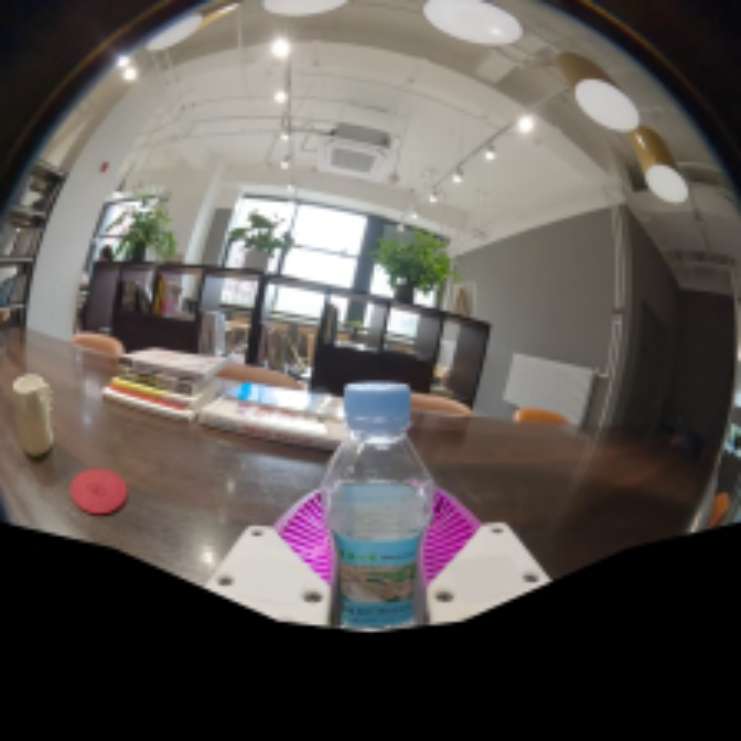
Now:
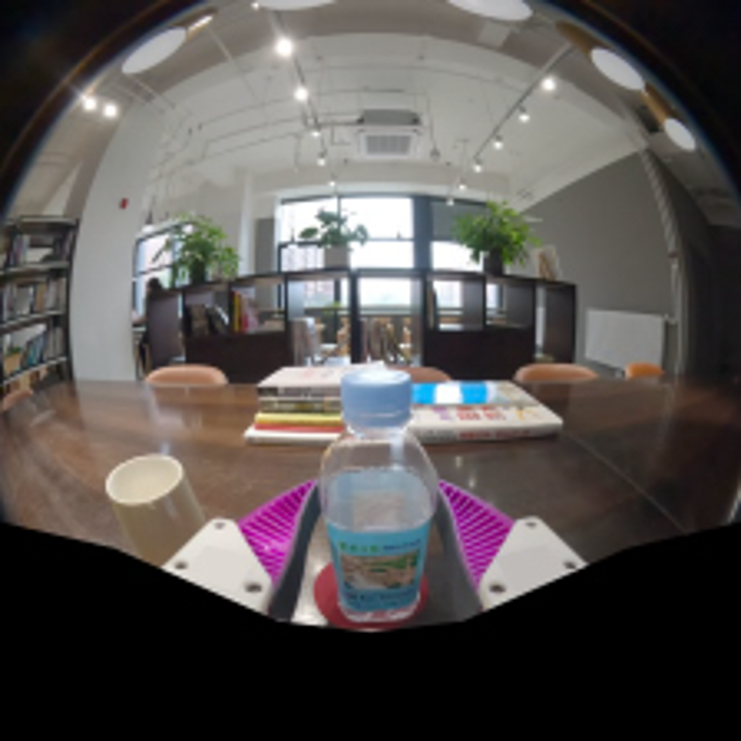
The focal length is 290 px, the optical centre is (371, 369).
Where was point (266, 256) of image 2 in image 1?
[215, 246]
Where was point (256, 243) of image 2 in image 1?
[209, 231]
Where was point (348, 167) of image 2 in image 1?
[314, 175]
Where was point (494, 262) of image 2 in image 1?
[406, 290]
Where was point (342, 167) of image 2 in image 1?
[307, 173]
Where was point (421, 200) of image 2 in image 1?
[376, 221]
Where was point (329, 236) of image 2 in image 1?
[256, 239]
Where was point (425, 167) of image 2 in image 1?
[387, 189]
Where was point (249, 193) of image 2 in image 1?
[216, 180]
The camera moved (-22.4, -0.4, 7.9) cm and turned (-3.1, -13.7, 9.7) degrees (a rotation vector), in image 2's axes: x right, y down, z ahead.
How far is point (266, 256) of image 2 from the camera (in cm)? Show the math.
Match in image 1: (215, 246)
Lens distortion: too large to triangulate
Depth by eye ≈ 576.5 cm
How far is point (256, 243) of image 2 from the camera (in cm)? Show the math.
Match in image 1: (209, 231)
Lens distortion: too large to triangulate
Depth by eye ≈ 568.1 cm
